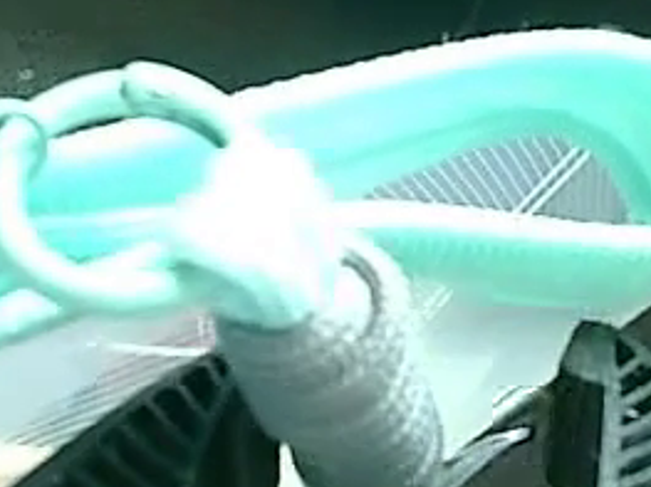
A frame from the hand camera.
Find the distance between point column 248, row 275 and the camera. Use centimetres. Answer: 10.0
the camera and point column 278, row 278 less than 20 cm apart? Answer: yes
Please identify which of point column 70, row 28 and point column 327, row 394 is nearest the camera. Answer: point column 327, row 394
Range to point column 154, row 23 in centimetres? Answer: 38.2
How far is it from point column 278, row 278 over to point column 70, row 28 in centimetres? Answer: 29.3
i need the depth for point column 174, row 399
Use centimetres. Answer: 11.9
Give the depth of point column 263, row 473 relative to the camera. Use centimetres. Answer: 12.0
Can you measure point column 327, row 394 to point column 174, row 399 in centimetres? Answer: 1.9
